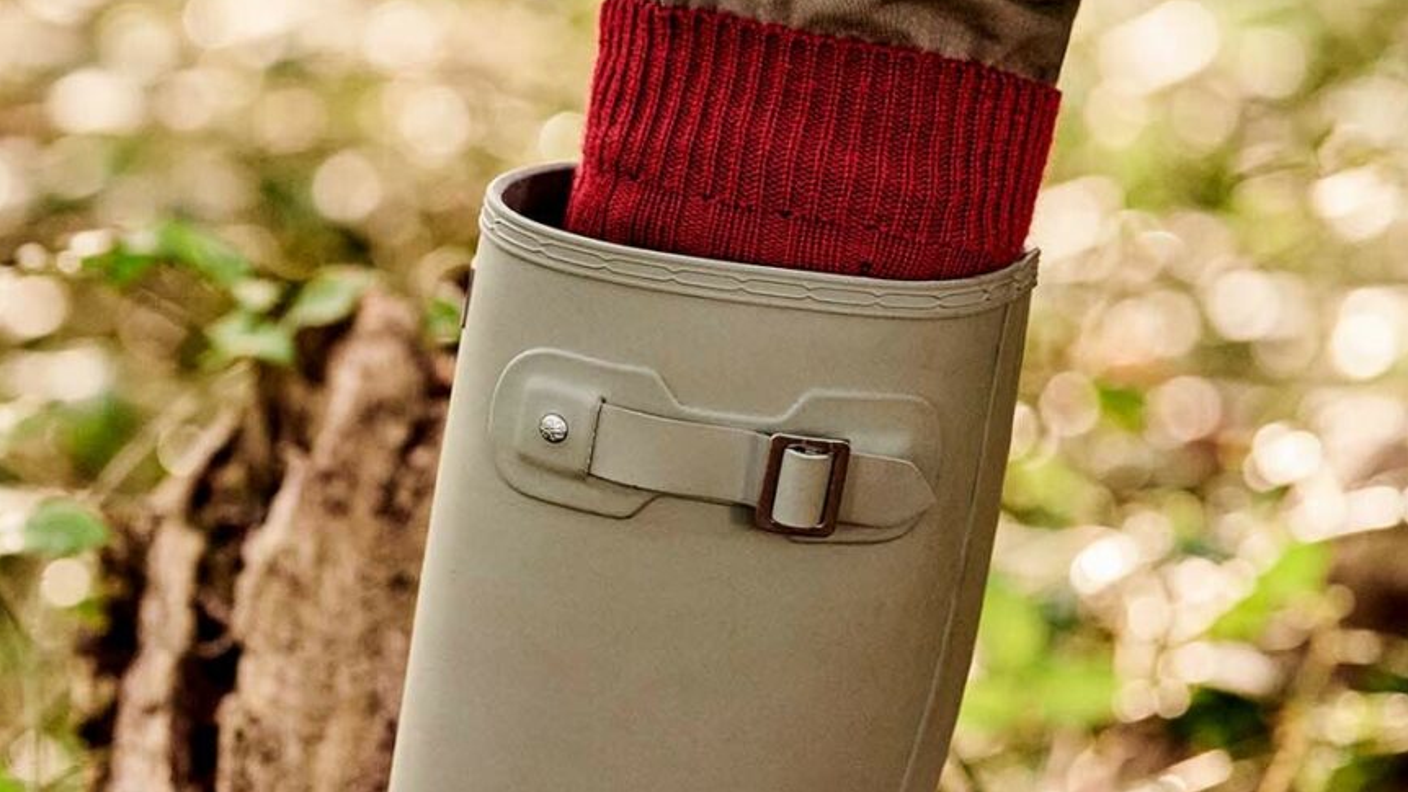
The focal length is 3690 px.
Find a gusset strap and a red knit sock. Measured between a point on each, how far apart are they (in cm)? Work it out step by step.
Gusset strap: pixel (712, 451), depth ≈ 102.9 cm
Red knit sock: pixel (804, 146), depth ≈ 101.9 cm
Difference across the image ≈ 8.8 cm
Depth difference = 102.9 - 101.9 = 1.0 cm
Straight-line distance = √(difference across the image² + depth difference²) = √(8.8² + 1.0²) = 8.9 cm
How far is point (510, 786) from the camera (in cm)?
107.0
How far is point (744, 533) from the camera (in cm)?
103.8
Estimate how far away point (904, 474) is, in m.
1.035
